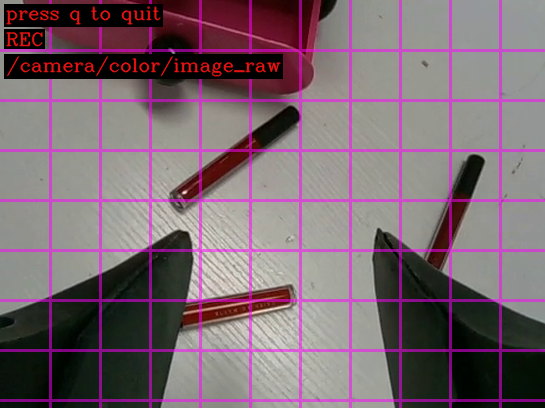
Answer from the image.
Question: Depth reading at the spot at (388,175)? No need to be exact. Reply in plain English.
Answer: Estimated at 0.33 m.

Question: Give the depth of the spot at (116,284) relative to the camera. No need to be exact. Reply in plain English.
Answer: Maybe 0.10 m.

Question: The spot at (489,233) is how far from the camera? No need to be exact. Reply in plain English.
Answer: Depth: 0.33 m.

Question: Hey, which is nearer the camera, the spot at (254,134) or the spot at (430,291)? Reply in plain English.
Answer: The spot at (430,291) is closer.

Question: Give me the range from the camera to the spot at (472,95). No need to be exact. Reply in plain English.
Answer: Roughly 0.37 m.

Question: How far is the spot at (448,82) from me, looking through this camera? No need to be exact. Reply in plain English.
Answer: I'd say 0.37 m.

